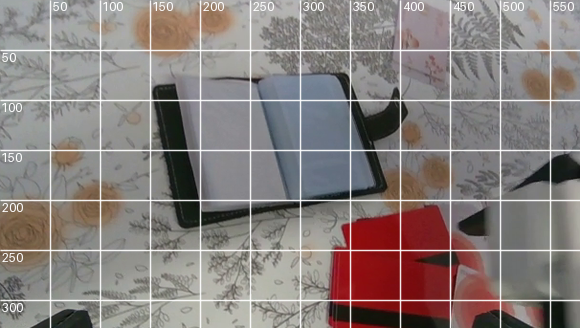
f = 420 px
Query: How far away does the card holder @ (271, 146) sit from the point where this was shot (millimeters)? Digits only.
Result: 295
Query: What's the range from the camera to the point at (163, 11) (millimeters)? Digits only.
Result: 322
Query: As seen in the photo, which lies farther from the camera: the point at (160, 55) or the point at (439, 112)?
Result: point at (439, 112)
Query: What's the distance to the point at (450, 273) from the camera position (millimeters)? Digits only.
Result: 306
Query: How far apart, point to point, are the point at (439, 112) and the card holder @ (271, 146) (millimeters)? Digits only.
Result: 166
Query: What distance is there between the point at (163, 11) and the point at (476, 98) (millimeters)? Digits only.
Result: 284
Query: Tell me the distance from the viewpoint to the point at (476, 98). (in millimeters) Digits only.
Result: 390
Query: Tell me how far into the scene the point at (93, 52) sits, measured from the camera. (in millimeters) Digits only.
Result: 291
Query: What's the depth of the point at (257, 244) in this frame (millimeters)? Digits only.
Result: 273
